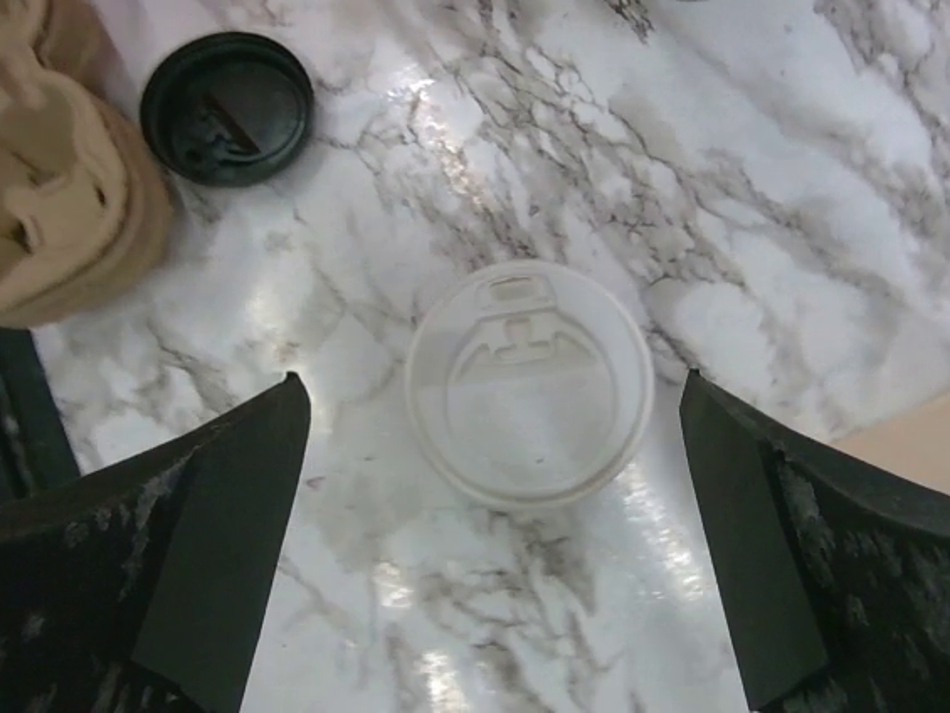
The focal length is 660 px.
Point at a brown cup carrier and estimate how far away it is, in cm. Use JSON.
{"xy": [74, 209], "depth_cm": 33.5}
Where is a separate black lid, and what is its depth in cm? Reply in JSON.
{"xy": [229, 103], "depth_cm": 36.9}
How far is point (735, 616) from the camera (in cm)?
11.7
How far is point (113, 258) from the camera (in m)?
0.30
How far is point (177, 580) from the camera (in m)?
0.09
